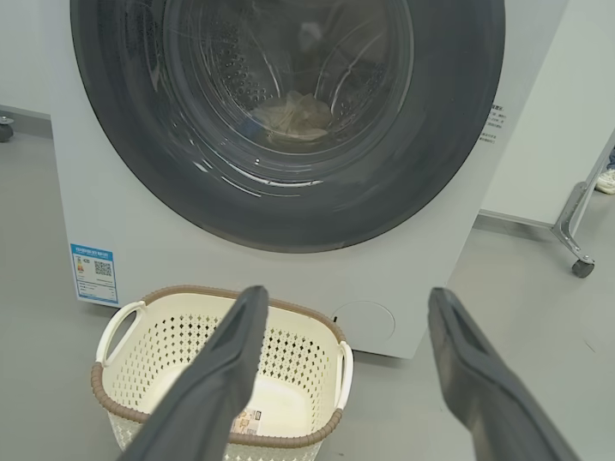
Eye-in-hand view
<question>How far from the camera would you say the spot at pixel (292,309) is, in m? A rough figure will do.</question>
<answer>approx. 0.63 m</answer>
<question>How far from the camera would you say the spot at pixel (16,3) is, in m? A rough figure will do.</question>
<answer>approx. 1.14 m</answer>
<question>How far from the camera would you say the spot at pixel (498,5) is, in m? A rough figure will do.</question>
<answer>approx. 0.42 m</answer>
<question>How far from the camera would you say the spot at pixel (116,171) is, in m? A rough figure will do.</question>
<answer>approx. 0.60 m</answer>
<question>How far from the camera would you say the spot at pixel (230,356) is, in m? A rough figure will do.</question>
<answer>approx. 0.09 m</answer>
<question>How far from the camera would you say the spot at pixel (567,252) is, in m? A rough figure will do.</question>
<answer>approx. 1.34 m</answer>
